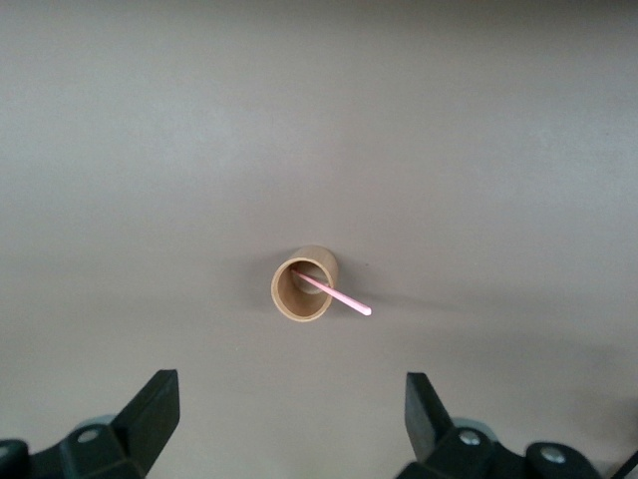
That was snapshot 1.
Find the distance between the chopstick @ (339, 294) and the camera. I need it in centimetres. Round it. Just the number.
46

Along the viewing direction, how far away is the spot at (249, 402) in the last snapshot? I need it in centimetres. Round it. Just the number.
66

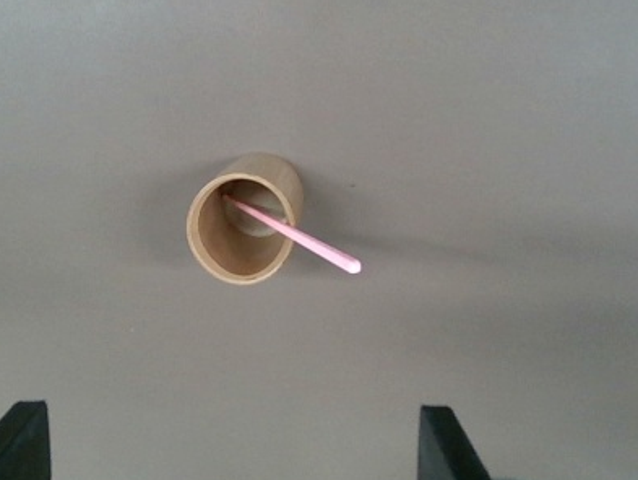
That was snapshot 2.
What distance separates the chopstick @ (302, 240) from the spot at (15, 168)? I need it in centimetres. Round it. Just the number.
32

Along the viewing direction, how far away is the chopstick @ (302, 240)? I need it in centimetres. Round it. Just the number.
43

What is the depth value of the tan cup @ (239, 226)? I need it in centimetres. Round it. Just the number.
57

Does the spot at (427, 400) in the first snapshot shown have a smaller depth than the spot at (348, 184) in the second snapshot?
Yes

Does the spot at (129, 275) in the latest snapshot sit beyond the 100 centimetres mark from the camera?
No

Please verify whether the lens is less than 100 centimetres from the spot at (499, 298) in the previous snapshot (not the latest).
Yes

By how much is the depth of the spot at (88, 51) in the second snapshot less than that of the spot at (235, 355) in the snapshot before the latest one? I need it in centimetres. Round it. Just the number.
10

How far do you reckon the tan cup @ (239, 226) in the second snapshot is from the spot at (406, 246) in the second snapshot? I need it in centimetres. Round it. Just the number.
16

